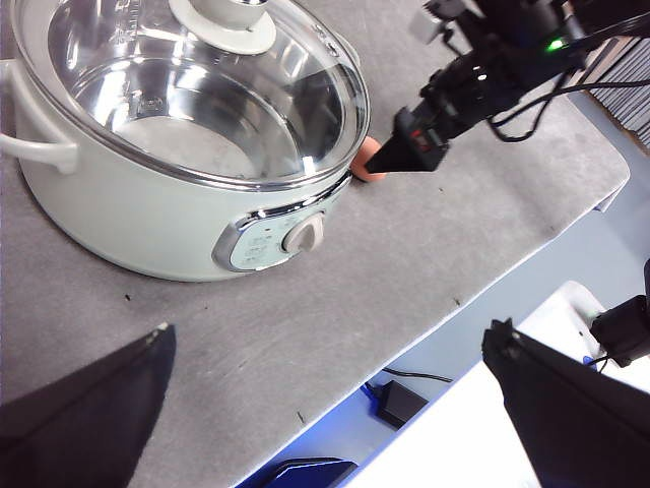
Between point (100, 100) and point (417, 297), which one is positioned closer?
point (100, 100)

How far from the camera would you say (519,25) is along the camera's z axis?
0.353 meters

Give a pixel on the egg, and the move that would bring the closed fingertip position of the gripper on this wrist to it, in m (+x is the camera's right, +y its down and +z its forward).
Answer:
(368, 166), offset (0.039, -0.112, 0.368)

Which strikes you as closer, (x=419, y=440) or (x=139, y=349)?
(x=139, y=349)

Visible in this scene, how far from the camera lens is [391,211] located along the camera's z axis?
0.523m

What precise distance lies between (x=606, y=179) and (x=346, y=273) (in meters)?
0.595

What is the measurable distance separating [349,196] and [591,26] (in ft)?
0.860

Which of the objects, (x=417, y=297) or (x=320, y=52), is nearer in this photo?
(x=320, y=52)

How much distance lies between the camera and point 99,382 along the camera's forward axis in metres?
0.080

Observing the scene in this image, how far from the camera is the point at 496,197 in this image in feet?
2.064

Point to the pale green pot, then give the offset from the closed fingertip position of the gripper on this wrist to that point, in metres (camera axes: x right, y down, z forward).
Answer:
(153, 203), offset (-0.105, -0.051, 0.138)

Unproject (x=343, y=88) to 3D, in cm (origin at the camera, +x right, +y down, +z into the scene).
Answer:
(0.9, -12.7, 37.8)

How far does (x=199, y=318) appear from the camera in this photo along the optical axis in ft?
1.178

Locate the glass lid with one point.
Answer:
(194, 82)

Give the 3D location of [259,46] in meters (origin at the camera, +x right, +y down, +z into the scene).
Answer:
(-0.046, -0.125, 0.292)

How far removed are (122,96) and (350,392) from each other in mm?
311

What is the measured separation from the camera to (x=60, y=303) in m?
0.322

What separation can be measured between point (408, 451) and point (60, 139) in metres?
0.327

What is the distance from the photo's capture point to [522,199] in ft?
2.144

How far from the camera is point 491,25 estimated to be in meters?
0.369
